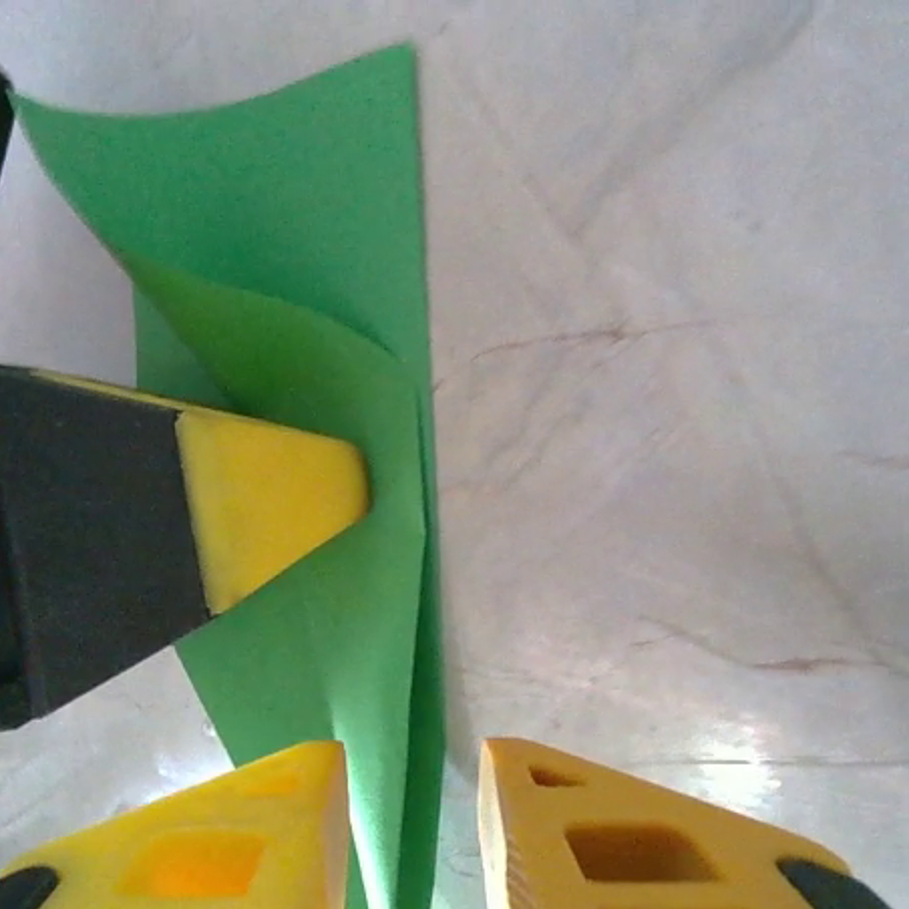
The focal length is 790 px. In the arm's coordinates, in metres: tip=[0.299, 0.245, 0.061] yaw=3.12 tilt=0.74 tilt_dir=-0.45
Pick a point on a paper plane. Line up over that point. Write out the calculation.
Paper plane: at (298, 222)
Going straight down, the gripper lands at: (605, 653)
Error right in the picture ≈ -0.067 m
Error up in the picture ≈ 0.076 m
Picture right, in the arm's axes = (cos(yaw), sin(yaw)) = (cos(3.12), sin(3.12)) = (-1.000, 0.022)
Picture up, in the arm's axes = (-sin(yaw), cos(yaw)) = (-0.022, -1.000)
Move = error right × picture right + error up × picture up = -0.067 × (-1.000, 0.022) + 0.076 × (-0.022, -1.000) = (0.065, -0.077) m
New position = tip + move = (0.299, 0.245) + (0.065, -0.077) = (0.364, 0.168) m
Distance to move = √(0.065² + (-0.077)²) = 0.101 m
Already lined up (within 0.02 m)? 0.101 ≥ 0.02, so no
